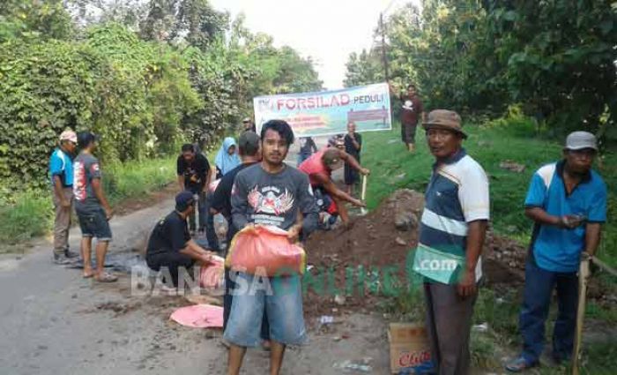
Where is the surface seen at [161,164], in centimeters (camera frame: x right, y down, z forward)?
(-387, -60, 1593)

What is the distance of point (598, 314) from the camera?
17.4ft

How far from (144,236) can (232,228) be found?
506 cm

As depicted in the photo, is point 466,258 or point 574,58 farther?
point 574,58

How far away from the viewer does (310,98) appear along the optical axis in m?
12.3

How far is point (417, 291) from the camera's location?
541 cm

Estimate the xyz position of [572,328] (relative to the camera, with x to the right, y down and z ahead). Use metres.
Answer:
(1.83, 0.98, 4.18)

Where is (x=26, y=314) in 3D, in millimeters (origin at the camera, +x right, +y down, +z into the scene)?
(-2635, 1187, 5648)

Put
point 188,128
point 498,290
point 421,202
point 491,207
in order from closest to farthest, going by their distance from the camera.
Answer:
point 498,290 < point 421,202 < point 491,207 < point 188,128

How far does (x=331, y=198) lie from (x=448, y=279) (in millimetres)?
4108

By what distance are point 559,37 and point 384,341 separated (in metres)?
2.76

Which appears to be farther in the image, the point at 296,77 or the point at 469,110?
the point at 296,77

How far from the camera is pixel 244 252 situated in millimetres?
3604

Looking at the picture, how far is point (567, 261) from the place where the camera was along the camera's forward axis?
13.0 feet

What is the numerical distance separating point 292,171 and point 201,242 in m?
5.10

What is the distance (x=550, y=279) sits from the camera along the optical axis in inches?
159

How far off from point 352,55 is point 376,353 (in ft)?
210

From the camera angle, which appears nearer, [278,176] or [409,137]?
[278,176]

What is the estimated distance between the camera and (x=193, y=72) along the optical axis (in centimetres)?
2092

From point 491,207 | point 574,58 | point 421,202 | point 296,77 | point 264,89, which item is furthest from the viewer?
point 296,77

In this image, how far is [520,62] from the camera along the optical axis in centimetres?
469

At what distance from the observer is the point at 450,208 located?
11.5 feet

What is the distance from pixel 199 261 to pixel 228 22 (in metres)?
26.7
